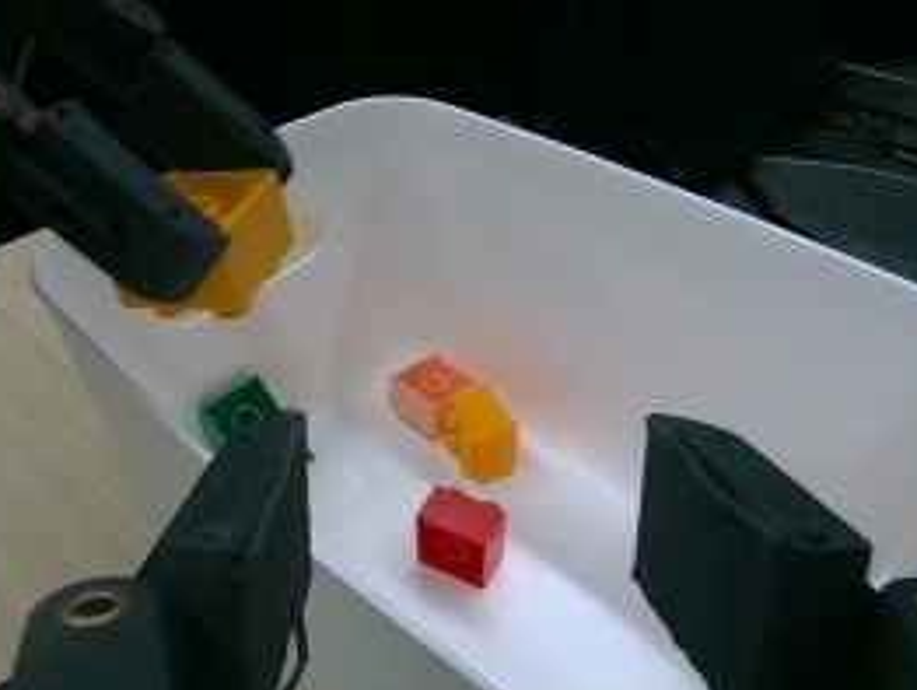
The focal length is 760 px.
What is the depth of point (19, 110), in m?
0.138
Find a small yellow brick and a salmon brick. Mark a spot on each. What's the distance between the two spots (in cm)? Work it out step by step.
Small yellow brick: pixel (477, 429), depth ≈ 33.8 cm
Salmon brick: pixel (432, 394), depth ≈ 36.3 cm
Offset in the image plane ≈ 2.5 cm
Depth offset = 36.3 - 33.8 = 2.5 cm
Total distance = √(offset in the image plane² + depth offset²) = √(2.5² + 2.5²) = 3.5 cm
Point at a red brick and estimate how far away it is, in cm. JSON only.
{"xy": [460, 534], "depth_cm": 29.8}
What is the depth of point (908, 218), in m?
1.683
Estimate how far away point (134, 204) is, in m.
0.143
